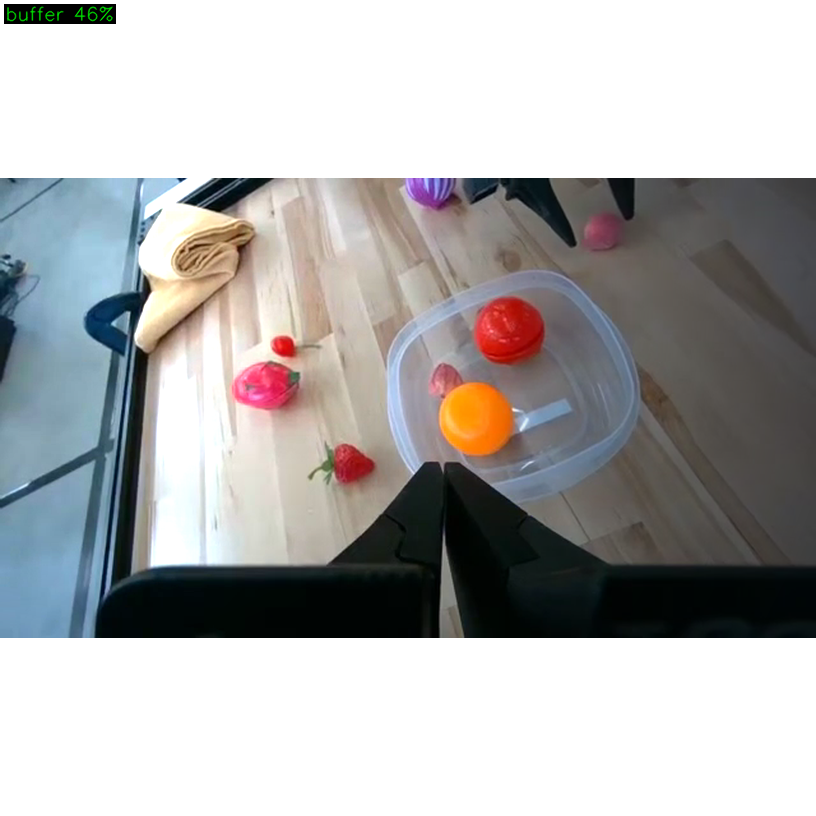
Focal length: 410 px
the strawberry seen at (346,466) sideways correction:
Left 6.5 cm.
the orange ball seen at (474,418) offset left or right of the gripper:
Right 3.3 cm.
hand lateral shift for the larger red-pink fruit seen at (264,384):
Left 15.2 cm.
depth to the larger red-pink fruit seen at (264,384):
39.5 cm.
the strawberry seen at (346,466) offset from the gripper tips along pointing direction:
20.9 cm.
